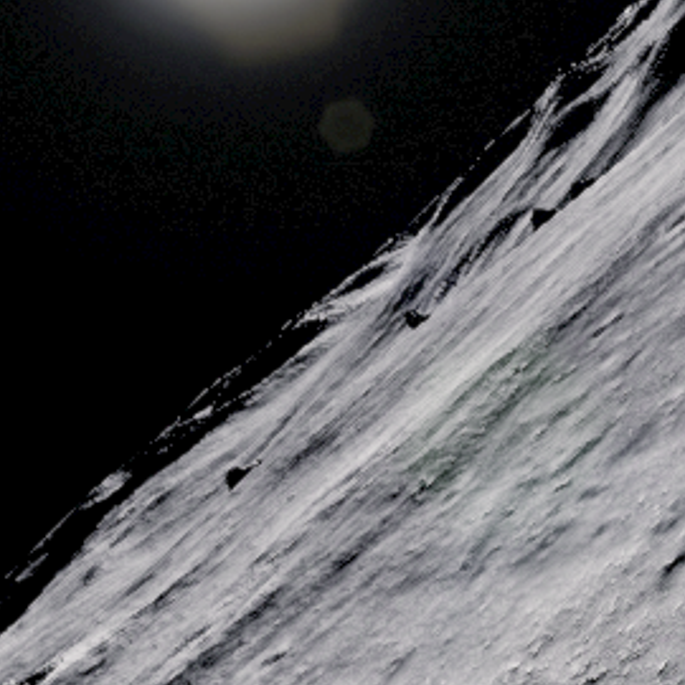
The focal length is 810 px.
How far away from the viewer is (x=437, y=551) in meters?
13.1

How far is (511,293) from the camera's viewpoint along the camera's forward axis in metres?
30.6

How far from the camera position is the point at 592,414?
1212cm

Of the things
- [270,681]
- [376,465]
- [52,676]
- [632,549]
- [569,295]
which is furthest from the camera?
[52,676]

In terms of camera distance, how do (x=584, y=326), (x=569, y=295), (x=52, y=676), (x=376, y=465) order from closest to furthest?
(x=584, y=326)
(x=569, y=295)
(x=376, y=465)
(x=52, y=676)

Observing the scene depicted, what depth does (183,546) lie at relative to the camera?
176ft

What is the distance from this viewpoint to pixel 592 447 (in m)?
11.1

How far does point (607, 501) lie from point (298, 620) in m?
8.98

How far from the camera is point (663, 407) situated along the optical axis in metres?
10.1

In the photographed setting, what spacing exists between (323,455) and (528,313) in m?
15.9

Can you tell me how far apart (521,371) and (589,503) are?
885cm

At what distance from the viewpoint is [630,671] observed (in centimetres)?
661

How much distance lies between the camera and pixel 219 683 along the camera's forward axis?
1771 centimetres

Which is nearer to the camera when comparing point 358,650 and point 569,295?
point 358,650

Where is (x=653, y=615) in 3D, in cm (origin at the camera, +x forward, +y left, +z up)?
(691, -251, -212)

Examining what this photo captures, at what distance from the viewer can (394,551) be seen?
596 inches

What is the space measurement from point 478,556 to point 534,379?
6.08 m

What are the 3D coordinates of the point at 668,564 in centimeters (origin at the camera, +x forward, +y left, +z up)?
(730, -281, -184)

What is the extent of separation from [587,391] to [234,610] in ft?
46.0

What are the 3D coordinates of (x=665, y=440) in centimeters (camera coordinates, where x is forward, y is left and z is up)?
(934, -367, -104)

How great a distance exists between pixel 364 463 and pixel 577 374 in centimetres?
1290

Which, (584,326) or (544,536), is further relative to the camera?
(584,326)
